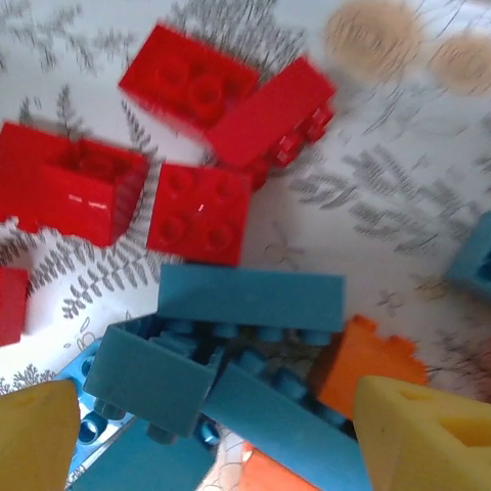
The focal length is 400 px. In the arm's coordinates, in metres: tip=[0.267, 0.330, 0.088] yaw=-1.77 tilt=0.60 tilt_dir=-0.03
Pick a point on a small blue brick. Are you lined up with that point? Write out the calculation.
Small blue brick: at (150, 378)
Where the gripper would land if it went straight down: (226, 374)
Error right in the picture ~ -0.018 m
Error up in the picture ~ 0.003 m
Picture right, in the arm's axes = (cos(yaw), sin(yaw)) = (cos(-1.77), sin(-1.77)) = (-0.198, -0.980)
Picture up, in the arm's axes = (-sin(yaw), cos(yaw)) = (0.980, -0.198)
Move = error right * picture right + error up * picture up = -0.018 * (-0.198, -0.980) + 0.003 * (0.980, -0.198) = (0.007, 0.017) m
Goal = tip + move = (0.267, 0.330) + (0.007, 0.017) = (0.274, 0.347) m
Distance to move = sqrt(0.007**2 + 0.017**2) = 0.018 m
Lined up (within 0.02 m)? 0.018 < 0.02, so yes
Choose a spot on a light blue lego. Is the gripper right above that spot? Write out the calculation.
Light blue lego: at (271, 301)
Where the gripper would land if it went straight down: (226, 374)
Error right in the picture ~ 0.015 m
Error up in the picture ~ 0.023 m
Picture right, in the arm's axes = (cos(yaw), sin(yaw)) = (cos(-1.77), sin(-1.77)) = (-0.198, -0.980)
Picture up, in the arm's axes = (-sin(yaw), cos(yaw)) = (0.980, -0.198)
Move = error right * picture right + error up * picture up = 0.015 * (-0.198, -0.980) + 0.023 * (0.980, -0.198) = (0.020, -0.019) m
Goal = tip + move = (0.267, 0.330) + (0.020, -0.019) = (0.287, 0.311) m
Distance to move = sqrt(0.020**2 + (-0.019)**2) = 0.028 m
Lined up (within 0.02 m)? 0.028 >= 0.02, so no
